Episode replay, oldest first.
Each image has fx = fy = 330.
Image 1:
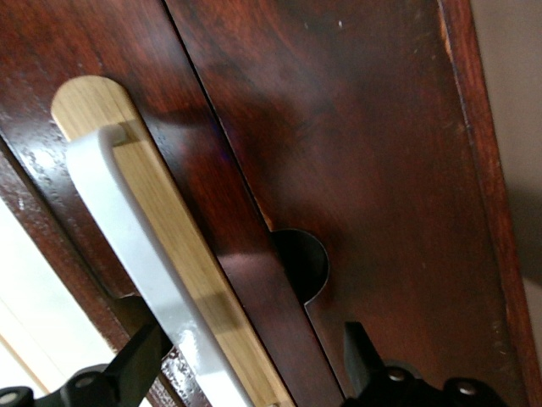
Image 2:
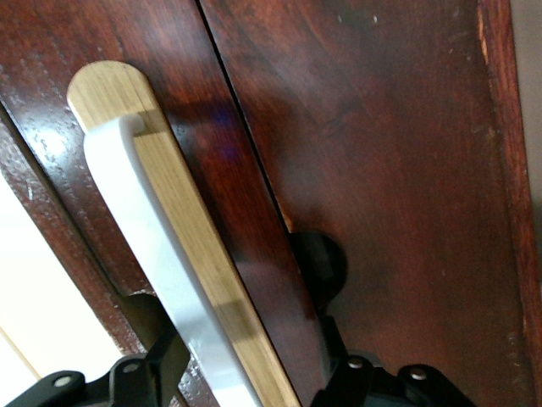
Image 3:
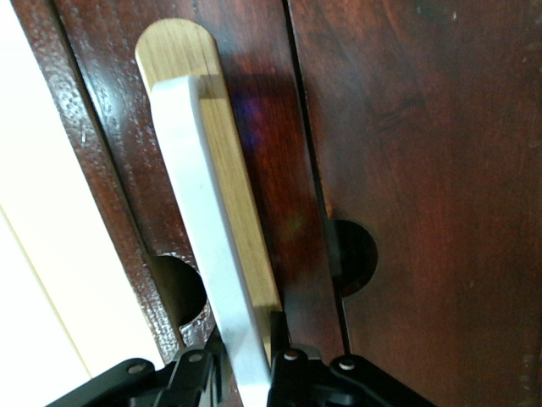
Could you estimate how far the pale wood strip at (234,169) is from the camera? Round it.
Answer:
Looks like 13 cm.
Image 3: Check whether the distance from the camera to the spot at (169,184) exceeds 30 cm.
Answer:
Nope
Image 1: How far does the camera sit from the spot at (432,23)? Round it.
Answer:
About 13 cm from the camera.
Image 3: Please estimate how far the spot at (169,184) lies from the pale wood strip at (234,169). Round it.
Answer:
3 cm
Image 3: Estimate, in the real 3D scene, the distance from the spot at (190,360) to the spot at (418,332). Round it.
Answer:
It comes to 12 cm.
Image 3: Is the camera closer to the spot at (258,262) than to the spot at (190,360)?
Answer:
Nope
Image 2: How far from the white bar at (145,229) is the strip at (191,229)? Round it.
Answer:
Just about 3 cm.
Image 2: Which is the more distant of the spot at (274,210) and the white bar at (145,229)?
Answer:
The spot at (274,210) is further away.
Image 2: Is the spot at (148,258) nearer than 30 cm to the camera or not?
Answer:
Yep
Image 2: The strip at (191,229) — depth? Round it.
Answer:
14 cm.
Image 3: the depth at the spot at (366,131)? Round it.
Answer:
The spot at (366,131) sits about 13 cm away.
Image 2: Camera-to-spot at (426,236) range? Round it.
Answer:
Around 15 cm.
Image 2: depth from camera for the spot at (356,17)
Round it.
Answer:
Around 12 cm.
